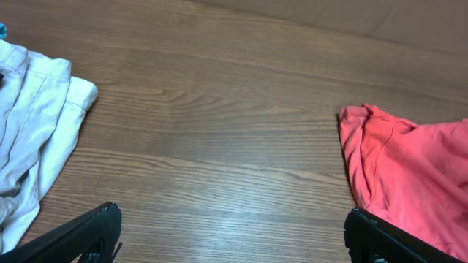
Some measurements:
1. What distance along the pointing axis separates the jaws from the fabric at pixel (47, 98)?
approx. 22.4 centimetres
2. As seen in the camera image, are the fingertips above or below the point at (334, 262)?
above
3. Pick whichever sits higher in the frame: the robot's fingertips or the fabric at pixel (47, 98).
the fabric at pixel (47, 98)
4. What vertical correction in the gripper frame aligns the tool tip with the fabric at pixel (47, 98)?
down 2.3 centimetres
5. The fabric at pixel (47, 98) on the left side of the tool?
yep
